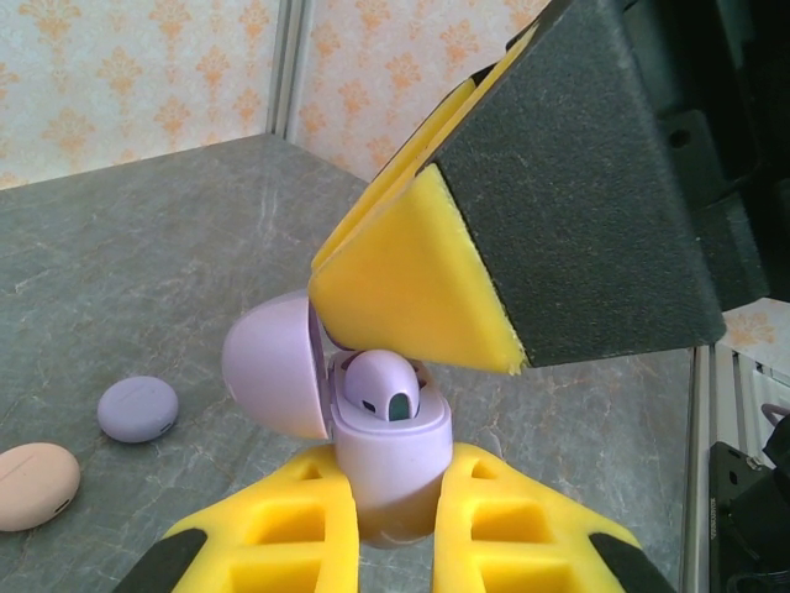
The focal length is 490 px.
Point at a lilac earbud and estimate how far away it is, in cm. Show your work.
Pixel: (383, 386)
Opposite edges: (346, 385), (419, 385)
Size in the image = 419 - 346 = 73 px
True size ~ 1.2 cm
Distance = focal length * true size / size in the image = 490 * 1.2 / 73 = 8.1 cm
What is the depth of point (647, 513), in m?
0.388
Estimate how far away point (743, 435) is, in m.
0.498
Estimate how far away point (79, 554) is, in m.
0.264
